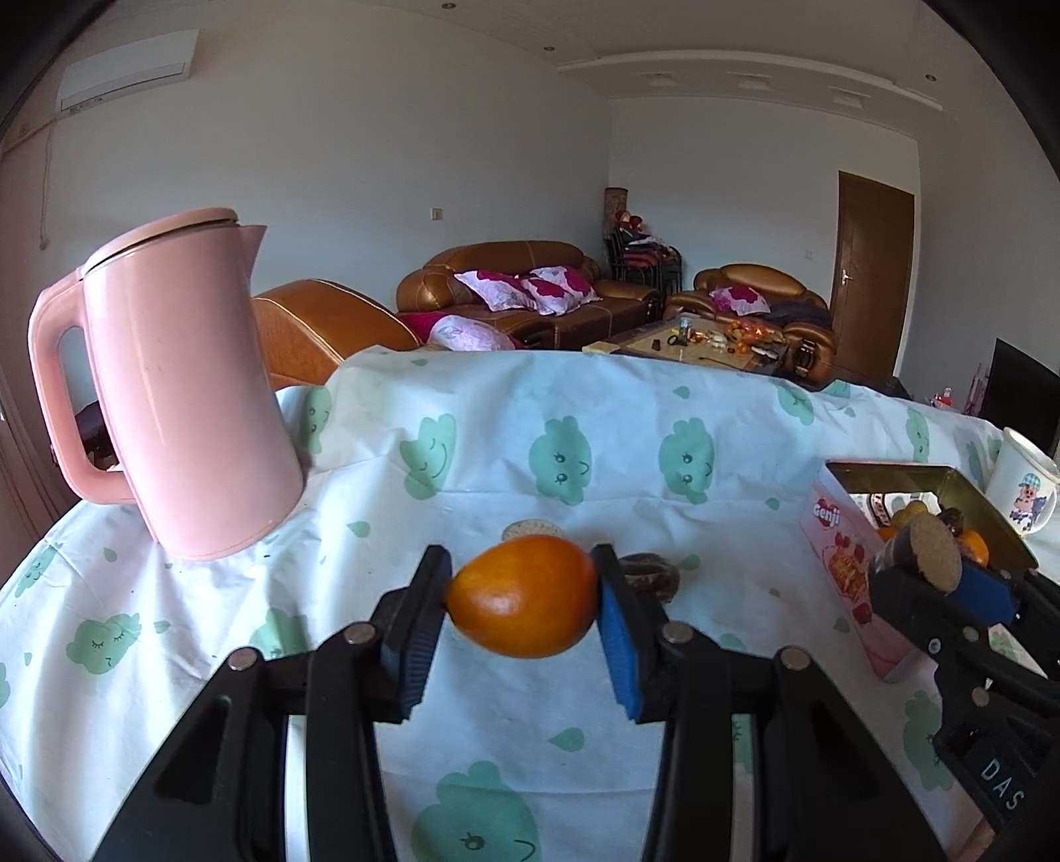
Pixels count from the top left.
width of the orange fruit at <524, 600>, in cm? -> 4 cm.
